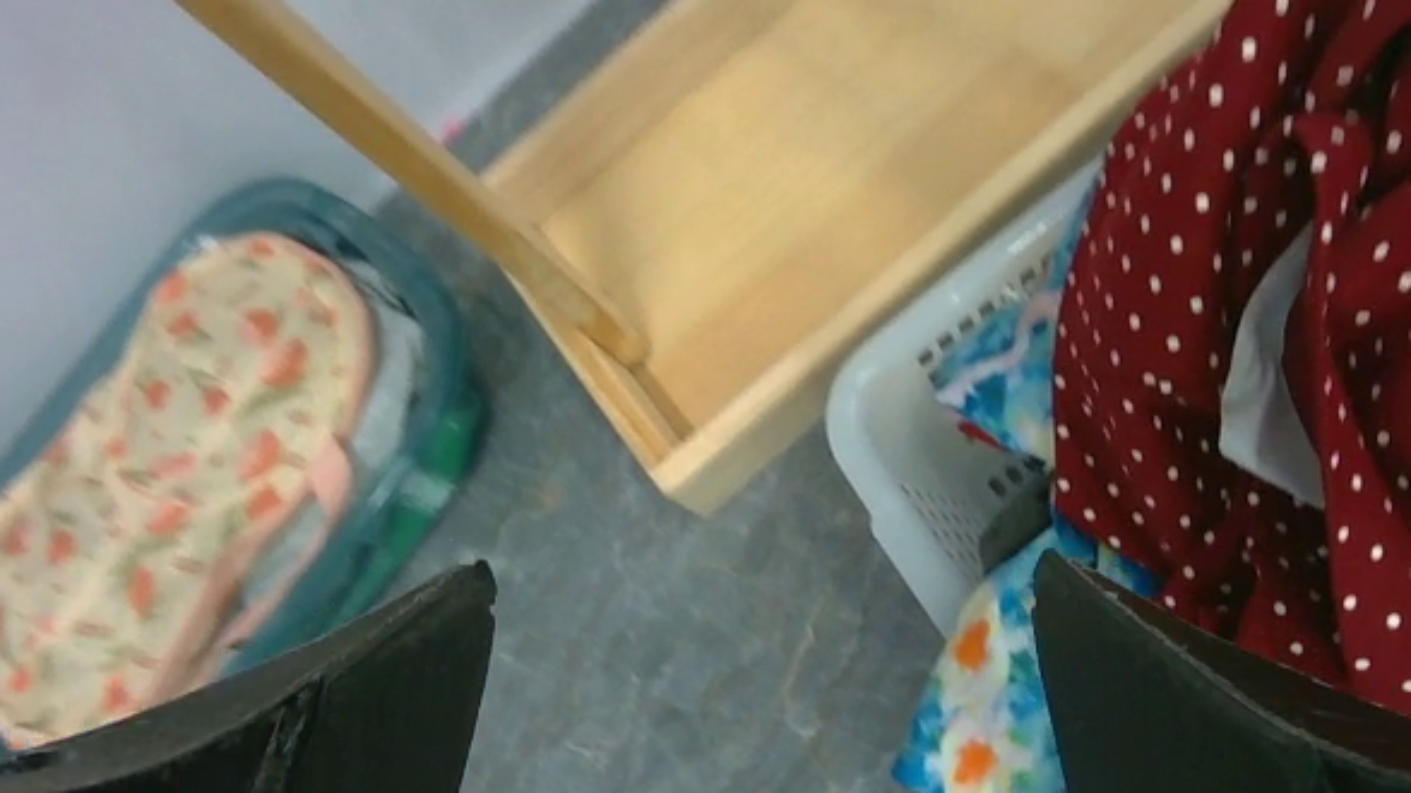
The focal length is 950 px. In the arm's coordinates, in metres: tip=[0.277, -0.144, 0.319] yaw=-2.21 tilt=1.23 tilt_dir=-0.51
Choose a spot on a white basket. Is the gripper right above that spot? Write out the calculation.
White basket: at (931, 486)
Spot straight below the gripper: (953, 687)
Offset right in the picture ≈ -0.013 m
Offset up in the picture ≈ 0.090 m
Picture right, in the arm's axes = (cos(yaw), sin(yaw)) = (cos(-2.21), sin(-2.21)) = (-0.597, -0.803)
Picture up, in the arm's axes = (-sin(yaw), cos(yaw)) = (0.803, -0.597)
Move = offset right × picture right + offset up × picture up = -0.013 × (-0.597, -0.803) + 0.090 × (0.803, -0.597) = (0.080, -0.043) m
New position = tip + move = (0.277, -0.144) + (0.080, -0.043) = (0.357, -0.187) m
Distance to move = √(0.080² + (-0.043)²) = 0.091 m
Lined up (within 0.02 m)? 0.091 ≥ 0.02, so no
